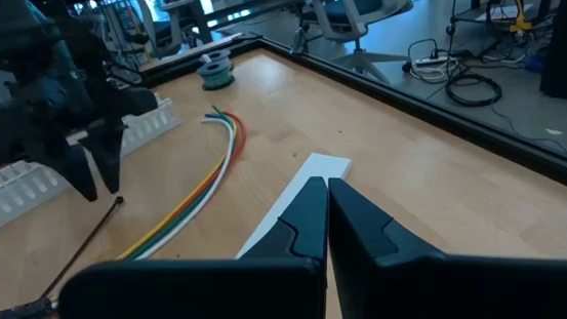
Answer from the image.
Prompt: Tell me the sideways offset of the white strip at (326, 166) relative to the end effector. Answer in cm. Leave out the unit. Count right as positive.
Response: 2.9

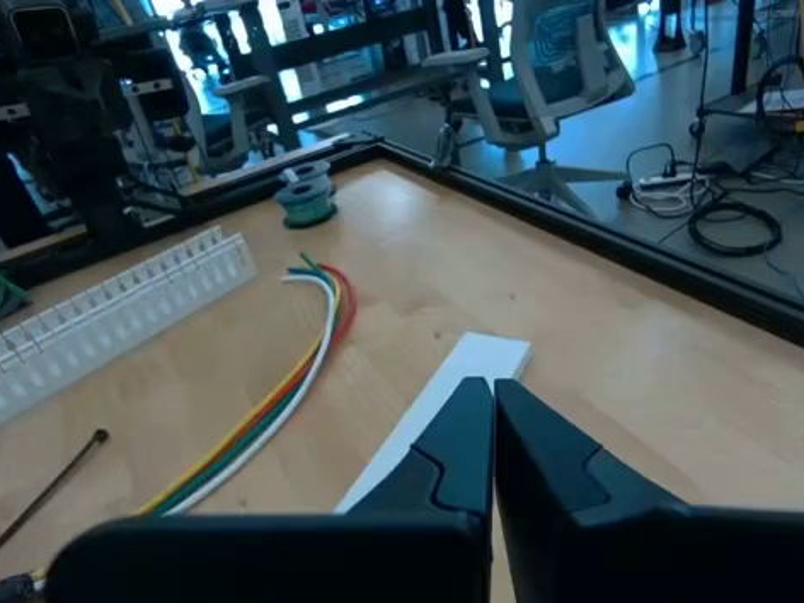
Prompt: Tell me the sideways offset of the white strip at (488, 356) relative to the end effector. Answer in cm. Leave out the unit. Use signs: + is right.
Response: 2.7

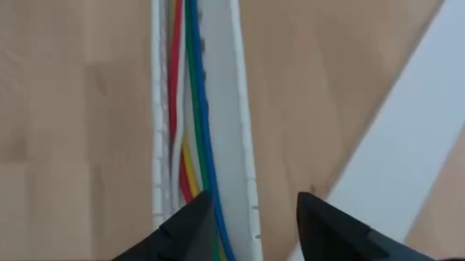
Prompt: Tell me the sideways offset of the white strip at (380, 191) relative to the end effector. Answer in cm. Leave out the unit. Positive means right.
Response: 9.3

